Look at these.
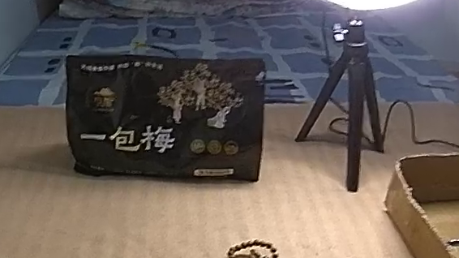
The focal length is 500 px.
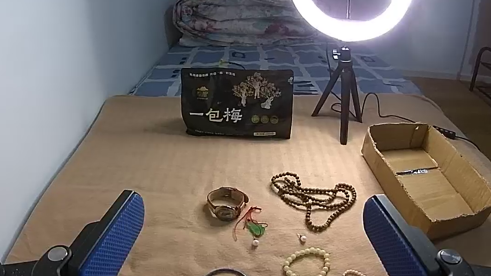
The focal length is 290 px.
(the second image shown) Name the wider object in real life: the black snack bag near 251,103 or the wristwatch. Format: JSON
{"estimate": "black snack bag"}
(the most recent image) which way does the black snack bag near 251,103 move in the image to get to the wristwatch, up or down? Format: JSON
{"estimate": "down"}
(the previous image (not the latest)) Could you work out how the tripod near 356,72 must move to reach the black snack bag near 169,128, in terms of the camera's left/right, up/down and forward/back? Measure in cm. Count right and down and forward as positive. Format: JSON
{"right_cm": -23, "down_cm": 7, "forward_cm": 1}
